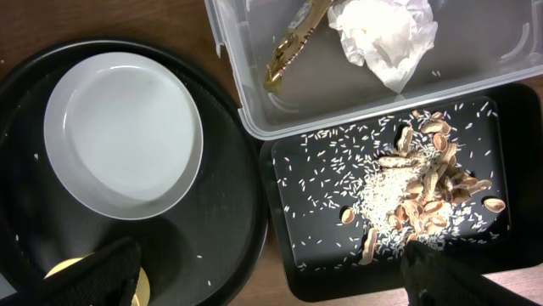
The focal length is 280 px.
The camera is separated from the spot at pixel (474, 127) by 12 in.
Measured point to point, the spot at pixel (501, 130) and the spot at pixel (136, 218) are 17 in apart.
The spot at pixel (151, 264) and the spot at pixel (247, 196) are 6 in apart.
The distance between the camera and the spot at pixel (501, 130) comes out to 12 in.
